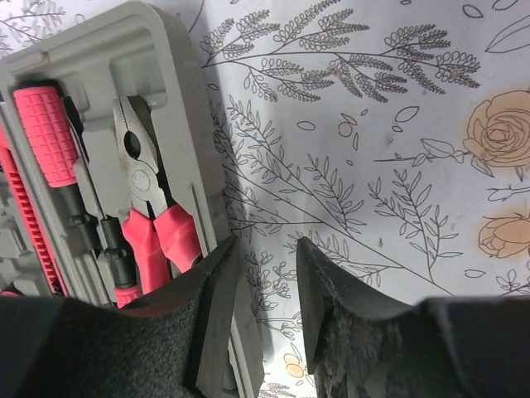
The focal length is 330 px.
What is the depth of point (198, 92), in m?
0.13
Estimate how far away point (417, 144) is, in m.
0.12
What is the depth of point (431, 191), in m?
0.13
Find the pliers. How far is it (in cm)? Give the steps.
Pixel: (159, 228)
Opposite edges: (115, 99), (169, 260)
Span in the image = sqrt((169 - 115)**2 + (260 - 99)**2) = 170 px
Real span ~ 7.9 cm
Depth = focal length * real span / span in the image = 330 * 7.9 / 170 = 15.3 cm
